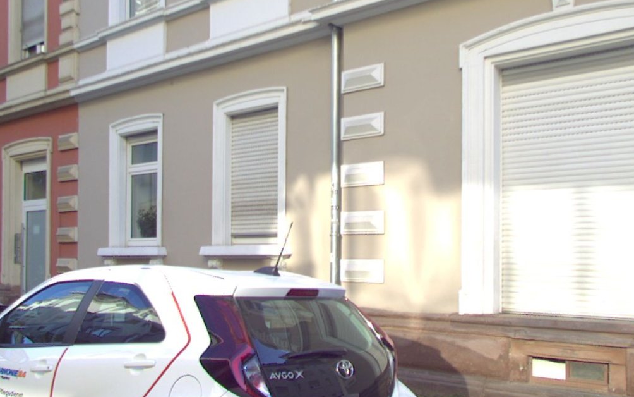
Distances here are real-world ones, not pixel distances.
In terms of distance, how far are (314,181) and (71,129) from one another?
17.7 feet

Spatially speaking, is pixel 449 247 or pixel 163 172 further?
pixel 163 172

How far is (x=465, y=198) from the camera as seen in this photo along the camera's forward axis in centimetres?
646

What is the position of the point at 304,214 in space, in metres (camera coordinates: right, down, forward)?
(-0.17, 0.20, 7.85)

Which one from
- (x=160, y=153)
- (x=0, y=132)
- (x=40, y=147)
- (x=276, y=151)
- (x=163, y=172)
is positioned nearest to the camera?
(x=276, y=151)

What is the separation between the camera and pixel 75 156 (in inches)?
427

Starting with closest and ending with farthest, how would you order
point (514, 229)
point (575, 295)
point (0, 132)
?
point (575, 295)
point (514, 229)
point (0, 132)

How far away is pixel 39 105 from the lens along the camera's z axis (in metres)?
11.2

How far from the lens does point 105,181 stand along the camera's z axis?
1030 centimetres

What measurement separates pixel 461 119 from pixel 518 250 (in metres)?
1.39

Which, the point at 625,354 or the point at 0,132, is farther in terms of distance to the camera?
the point at 0,132

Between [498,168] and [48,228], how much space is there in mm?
8220

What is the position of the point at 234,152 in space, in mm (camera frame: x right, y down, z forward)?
(-1161, -617, 8841)

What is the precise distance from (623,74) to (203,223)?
17.9ft

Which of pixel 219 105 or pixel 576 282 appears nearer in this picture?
pixel 576 282

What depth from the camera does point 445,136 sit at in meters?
6.64

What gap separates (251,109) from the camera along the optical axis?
8553mm

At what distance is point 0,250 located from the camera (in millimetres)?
12212

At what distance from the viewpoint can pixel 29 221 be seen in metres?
12.1

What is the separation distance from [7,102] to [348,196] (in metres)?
8.34

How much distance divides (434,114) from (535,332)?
2.36 meters

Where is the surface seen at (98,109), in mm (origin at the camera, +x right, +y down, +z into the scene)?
(-3692, -1452, 10513)

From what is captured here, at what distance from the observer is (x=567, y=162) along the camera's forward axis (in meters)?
6.20
